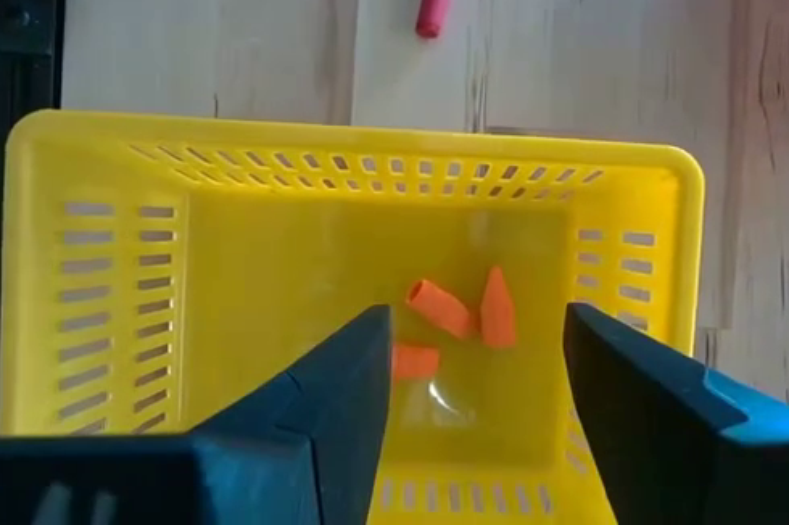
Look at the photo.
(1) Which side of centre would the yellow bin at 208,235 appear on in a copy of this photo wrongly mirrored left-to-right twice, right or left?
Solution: left
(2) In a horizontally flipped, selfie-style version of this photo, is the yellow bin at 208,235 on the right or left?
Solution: right
